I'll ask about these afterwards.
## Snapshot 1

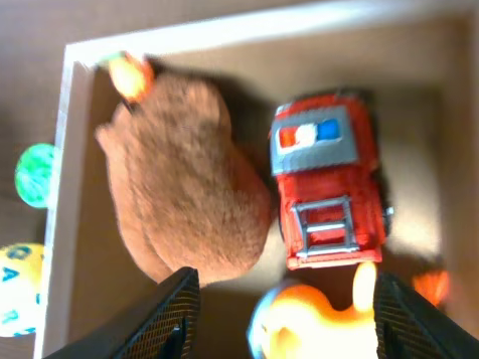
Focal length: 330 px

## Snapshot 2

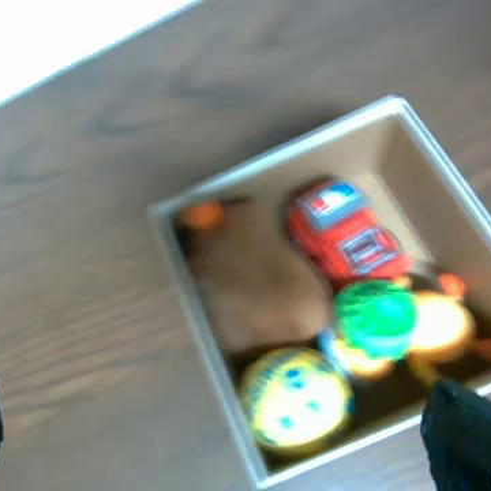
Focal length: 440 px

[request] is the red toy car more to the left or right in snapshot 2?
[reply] right
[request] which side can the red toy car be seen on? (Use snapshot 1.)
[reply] right
